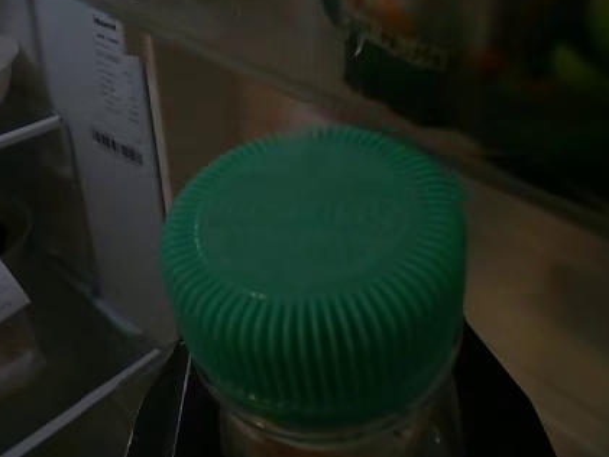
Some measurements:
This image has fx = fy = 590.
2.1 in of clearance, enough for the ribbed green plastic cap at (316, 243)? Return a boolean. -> true
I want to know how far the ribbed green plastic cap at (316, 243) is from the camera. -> 60 mm
